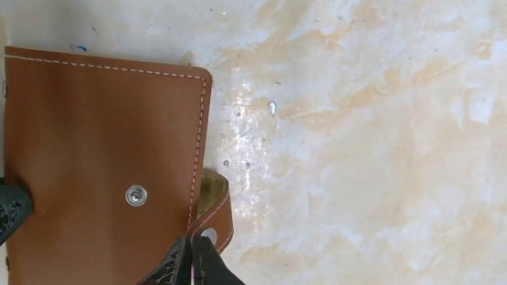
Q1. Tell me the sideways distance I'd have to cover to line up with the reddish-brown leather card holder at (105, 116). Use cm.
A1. 3.5 cm to the left.

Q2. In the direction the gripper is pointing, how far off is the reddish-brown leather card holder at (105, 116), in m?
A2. 0.042 m.

